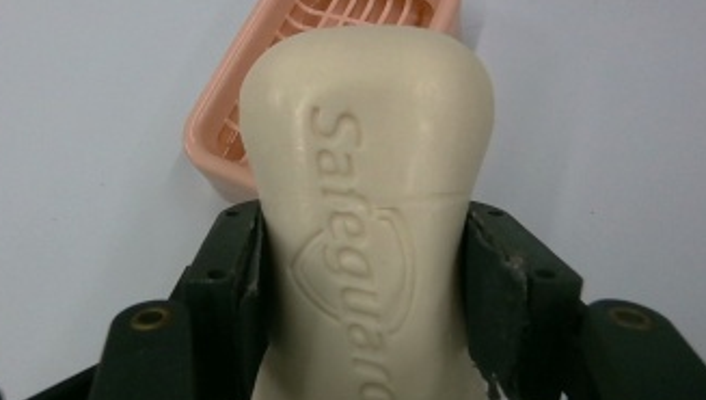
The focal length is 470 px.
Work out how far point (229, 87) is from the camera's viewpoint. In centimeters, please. 19.9
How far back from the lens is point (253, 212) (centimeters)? 9.3
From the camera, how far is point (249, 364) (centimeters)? 7.4
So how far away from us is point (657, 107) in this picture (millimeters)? 203
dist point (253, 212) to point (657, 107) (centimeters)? 18.7
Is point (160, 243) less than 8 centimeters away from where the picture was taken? No
